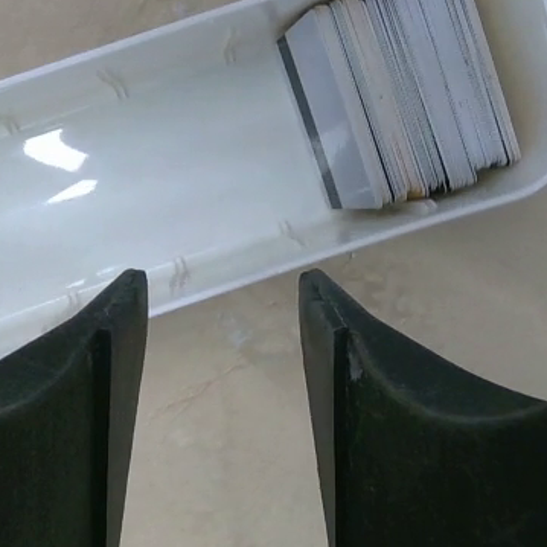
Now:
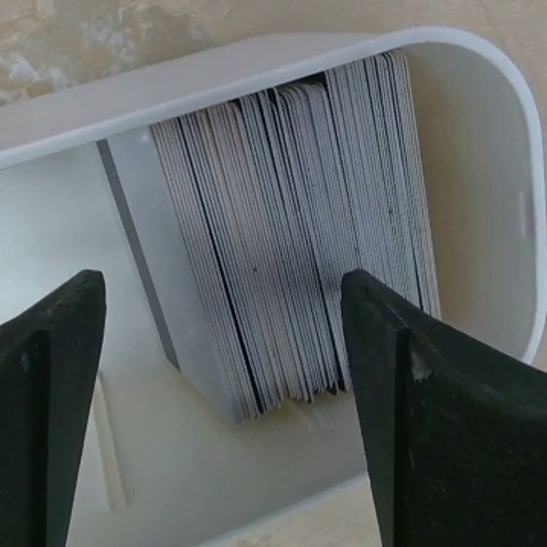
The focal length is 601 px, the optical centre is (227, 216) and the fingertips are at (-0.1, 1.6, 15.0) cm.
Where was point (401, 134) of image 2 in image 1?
[466, 13]
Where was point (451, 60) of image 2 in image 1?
out of view
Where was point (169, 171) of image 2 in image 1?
[325, 34]
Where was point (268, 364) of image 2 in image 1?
[395, 163]
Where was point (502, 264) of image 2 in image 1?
out of view
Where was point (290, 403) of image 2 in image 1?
[412, 194]
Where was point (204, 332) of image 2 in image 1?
[351, 138]
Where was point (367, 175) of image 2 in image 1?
[447, 38]
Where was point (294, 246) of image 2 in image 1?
[405, 83]
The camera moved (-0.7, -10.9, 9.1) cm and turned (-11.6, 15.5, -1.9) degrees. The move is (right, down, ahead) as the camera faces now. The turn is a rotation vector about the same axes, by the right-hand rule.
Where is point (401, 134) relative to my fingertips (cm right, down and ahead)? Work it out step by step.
In image 1: (466, 13)
Lens distortion: small
With the camera's turn undone = (466, 13) rotated by (11.6, -15.5, 1.9) degrees = (313, -108)
Parallax in y = -108 - 134 = -242 px
Pixels from centre = -108 - 216 = -324 px
Depth = (focal length * move down - pixels from centre * move ahead) / parallax = (601 * (-10.9) - (-324) * 9.1) / (-242) = (-6550.9 - (-2948.4)) / (-242) = -3602.5 / (-242) = 14.9 cm
Right of the camera = (x - centre x) * depth / focal length = (401 - 227) * 14.9 / 601 = 4.3 cm
Down from the camera = (y - centre y) * depth / focal length = (134 - 216) * 14.9 / 601 = -2.0 cm
From the fingertips = (right, down, depth) - fingertips = (4.3, -2.0, 14.9) - (-0.1, 1.6, 15.0) = (4.4, -3.6, -0.1) cm
If I closed now, would that point be between the fingertips? no
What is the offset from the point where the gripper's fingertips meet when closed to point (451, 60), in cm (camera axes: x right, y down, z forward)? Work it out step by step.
In image 1: out of view, so can't triangulate
Depth ≈ 13.1 cm
Right of the camera = (x - centre x) * depth / focal length = (451 - 227) * 13.1 / 601 = 4.9 cm
Down from the camera = (y - centre y) * depth / focal length = (60 - 216) * 13.1 / 601 = -3.4 cm
From the fingertips = (right, down, depth) - fingertips = (4.9, -3.4, 13.1) - (-0.1, 1.6, 15.0) = (5.0, -5.0, -1.9) cm
If I closed now, would that point be between the fingertips? no
